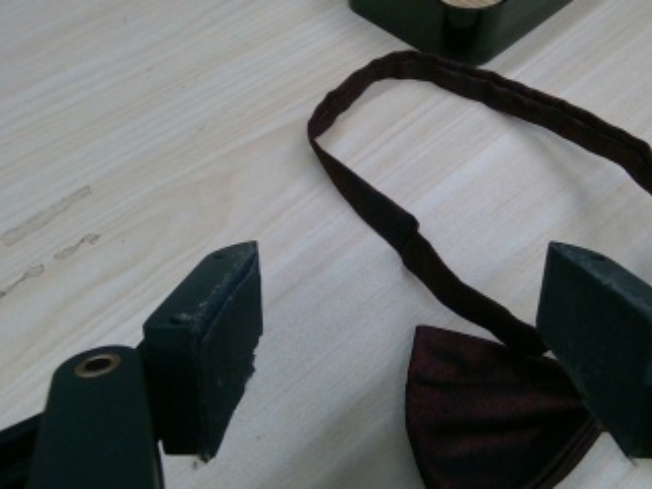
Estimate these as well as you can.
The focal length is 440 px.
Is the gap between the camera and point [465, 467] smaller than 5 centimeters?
no
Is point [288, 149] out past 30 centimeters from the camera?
no
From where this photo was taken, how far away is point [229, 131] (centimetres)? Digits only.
20.7
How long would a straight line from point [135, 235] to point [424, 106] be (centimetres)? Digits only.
13.7
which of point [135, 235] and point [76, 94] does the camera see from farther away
point [76, 94]
